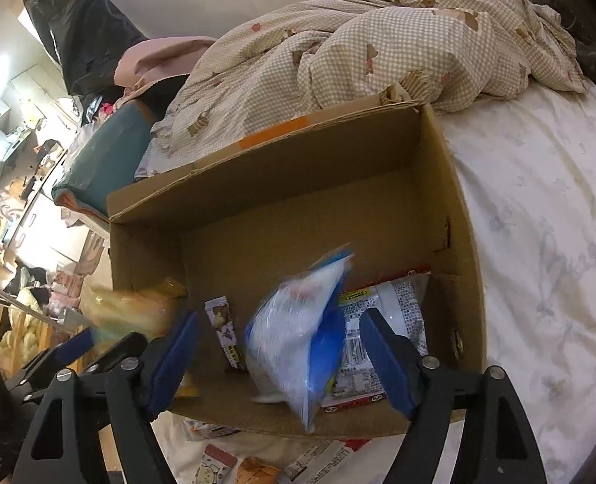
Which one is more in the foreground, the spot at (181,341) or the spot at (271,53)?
The spot at (181,341)
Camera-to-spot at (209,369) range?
25.6cm
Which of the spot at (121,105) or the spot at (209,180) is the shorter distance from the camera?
The spot at (209,180)
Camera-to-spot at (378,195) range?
21.9cm
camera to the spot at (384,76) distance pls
26.9cm
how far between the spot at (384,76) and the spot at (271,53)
26.1cm
